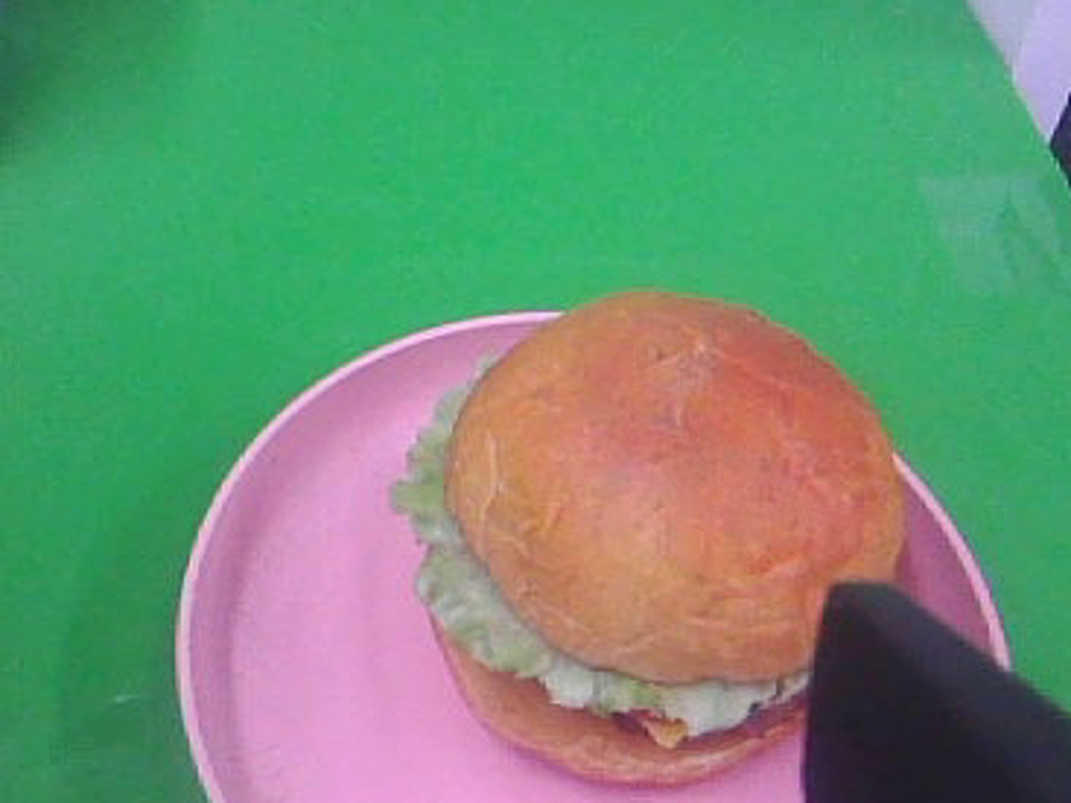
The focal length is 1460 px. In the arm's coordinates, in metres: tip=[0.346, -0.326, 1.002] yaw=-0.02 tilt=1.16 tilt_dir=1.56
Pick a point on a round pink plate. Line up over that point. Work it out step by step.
Round pink plate: pixel (339, 786)
Where the gripper would land: below the picture
Error right in the picture ≈ -0.013 m
Error up in the picture ≈ 0.111 m
Picture right, in the arm's axes = (cos(yaw), sin(yaw)) = (cos(-0.02), sin(-0.02)) = (1.000, -0.020)
Picture up, in the arm's axes = (-sin(yaw), cos(yaw)) = (0.020, 1.000)
Move = error right · picture right + error up · picture up = -0.013 · (1.000, -0.020) + 0.111 · (0.020, 1.000) = (-0.011, 0.111) m
New position = tip + move = (0.346, -0.326) + (-0.011, 0.111) = (0.335, -0.215) m
Distance to move = √((-0.011)² + 0.111²) = 0.112 m
Lined up before moving (within 0.02 m)? 0.112 ≥ 0.02, so no
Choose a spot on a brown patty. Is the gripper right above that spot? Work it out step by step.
Brown patty: pixel (666, 518)
Where the gripper would land: below the picture
Error right in the picture ≈ 0.059 m
Error up in the picture ≈ 0.123 m
Picture right, in the arm's axes = (cos(yaw), sin(yaw)) = (cos(-0.02), sin(-0.02)) = (1.000, -0.020)
Picture up, in the arm's axes = (-sin(yaw), cos(yaw)) = (0.020, 1.000)
Move = error right · picture right + error up · picture up = 0.059 · (1.000, -0.020) + 0.123 · (0.020, 1.000) = (0.061, 0.122) m
New position = tip + move = (0.346, -0.326) + (0.061, 0.122) = (0.407, -0.204) m
Distance to move = √(0.061² + 0.122²) = 0.136 m
Lined up (within 0.02 m)? 0.136 ≥ 0.02, so no
